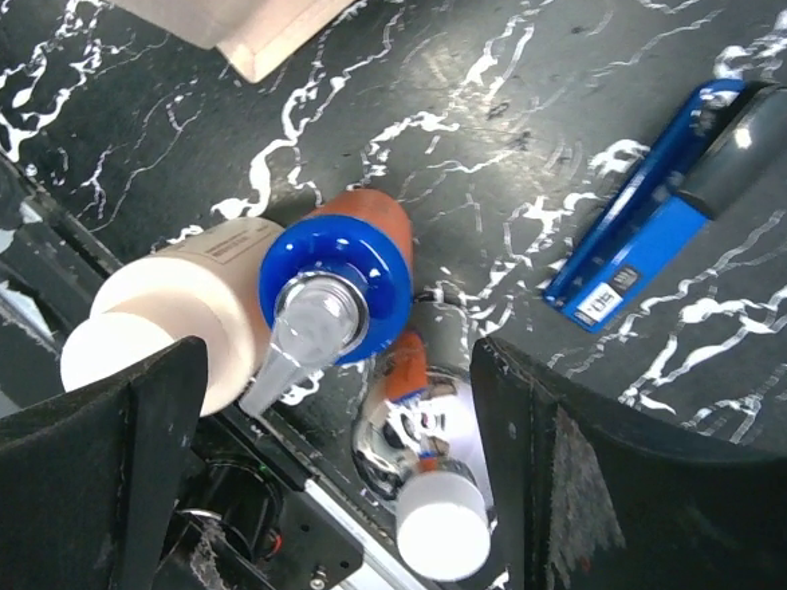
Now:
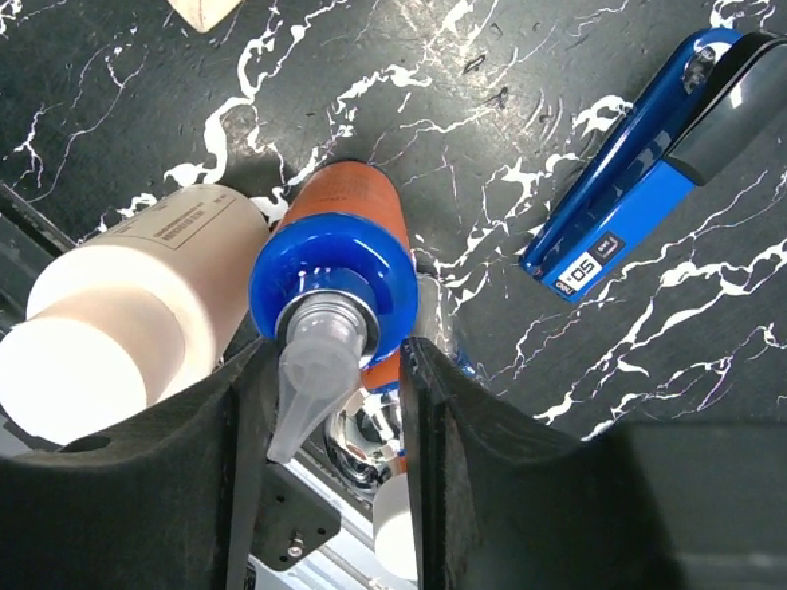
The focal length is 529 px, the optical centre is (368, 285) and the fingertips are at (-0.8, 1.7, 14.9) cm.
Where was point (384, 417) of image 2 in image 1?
[402, 424]
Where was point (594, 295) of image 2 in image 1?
[615, 329]
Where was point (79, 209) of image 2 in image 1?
[134, 239]
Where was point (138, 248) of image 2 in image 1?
[193, 261]
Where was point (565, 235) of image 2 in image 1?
[584, 268]
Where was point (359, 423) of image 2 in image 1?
[385, 433]
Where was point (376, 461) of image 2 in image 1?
[398, 467]
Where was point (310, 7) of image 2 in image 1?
[349, 61]
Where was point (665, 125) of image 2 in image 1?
[678, 166]
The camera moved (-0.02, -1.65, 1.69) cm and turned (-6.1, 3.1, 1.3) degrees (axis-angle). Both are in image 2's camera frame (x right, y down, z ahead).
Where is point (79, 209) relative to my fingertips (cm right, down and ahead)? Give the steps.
Same point in image 1: (134, 239)
Lens distortion: small
Without the rotation = (134, 239) rotated by (6.1, -3.1, -1.3) degrees = (93, 185)
Disparity in y = 185 − 209 = -24 px
Pixels from centre = 185 − 285 = -100 px
Depth = (focal length × move down − pixels from centre × move ahead) / disparity = (529 × (-1.65) − (-100) × 1.69) / (-24) = (-872.85 − (-169)) / (-24) = -703.85 / (-24) = 29.3 cm
Right of the camera = (x − centre x) × depth / focal length = (79 − 368) × 29.3 / 529 = -16.0 cm
Down from the camera = (y − centre y) × depth / focal length = (209 − 285) × 29.3 / 529 = -4.2 cm
From the fingertips = (right, down, depth) − fingertips = (-16.0, -4.2, 29.3) − (-0.8, 1.7, 14.9) = (-15.2, -5.9, 14.4) cm
Between the fingers? no
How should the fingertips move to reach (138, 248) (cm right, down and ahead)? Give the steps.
Same point in image 1: (193, 261)
Lens distortion: small
Without the rotation = (193, 261) rotated by (6.1, -3.1, -1.3) degrees = (157, 207)
Disparity in y = 207 − 248 = -41 px
Pixels from centre = 207 − 285 = -78 px
Depth = (focal length × move down − pixels from centre × move ahead) / disparity = (529 × (-1.65) − (-78) × 1.69) / (-41) = (-872.85 − (-131.82)) / (-41) = -741.03 / (-41) = 18.1 cm
Right of the camera = (x − centre x) × depth / focal length = (138 − 368) × 18.1 / 529 = -7.9 cm
Down from the camera = (y − centre y) × depth / focal length = (248 − 285) × 18.1 / 529 = -1.3 cm
From the fingertips = (right, down, depth) − fingertips = (-7.9, -1.3, 18.1) − (-0.8, 1.7, 14.9) = (-7.1, -3.0, 3.2) cm
Between the fingers? no
